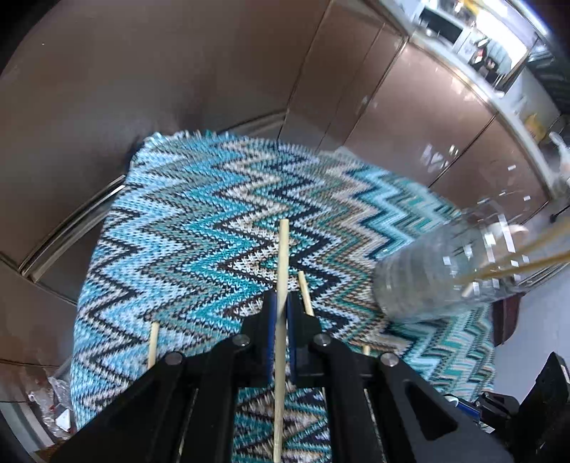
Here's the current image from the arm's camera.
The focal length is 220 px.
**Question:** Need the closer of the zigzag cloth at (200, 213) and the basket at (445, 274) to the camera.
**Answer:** Going with the basket.

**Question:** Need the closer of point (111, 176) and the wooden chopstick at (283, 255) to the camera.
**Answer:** Going with the wooden chopstick at (283, 255).

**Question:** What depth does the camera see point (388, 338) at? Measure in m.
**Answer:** Around 0.185 meters.

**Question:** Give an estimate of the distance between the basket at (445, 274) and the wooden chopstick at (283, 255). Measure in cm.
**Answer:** I'd say 11.8 centimeters.

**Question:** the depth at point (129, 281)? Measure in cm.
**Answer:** Depth: 14.7 centimeters.

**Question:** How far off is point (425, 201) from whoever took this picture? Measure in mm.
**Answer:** About 310 millimeters.

